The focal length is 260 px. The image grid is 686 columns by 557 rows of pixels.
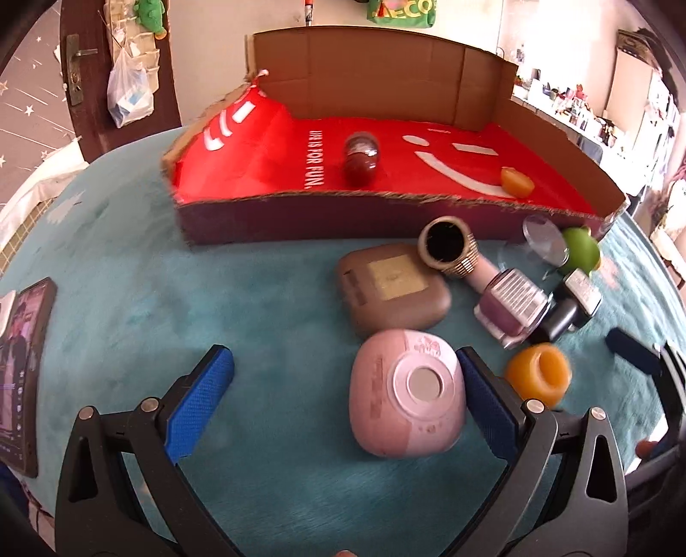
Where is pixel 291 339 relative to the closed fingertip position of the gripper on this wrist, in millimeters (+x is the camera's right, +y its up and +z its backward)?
(-22, 5, 13)

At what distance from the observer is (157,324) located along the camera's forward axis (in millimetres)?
116

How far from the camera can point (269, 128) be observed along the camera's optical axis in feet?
0.781

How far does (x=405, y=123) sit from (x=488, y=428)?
36.8cm

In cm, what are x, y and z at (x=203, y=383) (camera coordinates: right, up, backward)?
(-4.9, -3.9, -8.0)

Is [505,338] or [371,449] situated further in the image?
[505,338]

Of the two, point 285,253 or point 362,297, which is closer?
point 362,297

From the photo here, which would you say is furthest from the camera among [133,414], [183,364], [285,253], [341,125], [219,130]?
[341,125]

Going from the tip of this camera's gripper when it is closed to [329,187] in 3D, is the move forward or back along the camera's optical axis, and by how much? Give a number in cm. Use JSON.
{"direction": "forward", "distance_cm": 6.4}

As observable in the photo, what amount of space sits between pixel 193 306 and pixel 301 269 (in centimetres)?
6.4

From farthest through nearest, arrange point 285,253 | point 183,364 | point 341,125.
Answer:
point 341,125
point 285,253
point 183,364

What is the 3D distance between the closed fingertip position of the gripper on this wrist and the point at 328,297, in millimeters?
23

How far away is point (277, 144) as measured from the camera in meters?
0.234

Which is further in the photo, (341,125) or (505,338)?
(341,125)

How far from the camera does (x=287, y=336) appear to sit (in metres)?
0.118

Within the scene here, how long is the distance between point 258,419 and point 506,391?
94mm

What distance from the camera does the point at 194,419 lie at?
0.229ft

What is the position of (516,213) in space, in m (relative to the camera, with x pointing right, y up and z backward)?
(0.107, 0.037, -0.133)

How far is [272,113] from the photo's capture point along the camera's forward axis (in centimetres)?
26.5

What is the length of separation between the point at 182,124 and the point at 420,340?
161.4 cm

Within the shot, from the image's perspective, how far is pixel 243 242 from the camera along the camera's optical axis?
15.6 centimetres

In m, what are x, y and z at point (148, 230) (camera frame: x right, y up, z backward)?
(-0.150, 0.034, -0.166)

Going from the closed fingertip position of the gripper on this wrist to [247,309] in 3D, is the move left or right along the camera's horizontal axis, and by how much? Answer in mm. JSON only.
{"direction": "left", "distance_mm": 47}

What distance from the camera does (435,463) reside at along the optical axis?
81mm

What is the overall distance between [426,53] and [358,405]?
1.284 feet

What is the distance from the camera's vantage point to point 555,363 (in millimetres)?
90

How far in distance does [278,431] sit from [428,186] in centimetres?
20.2
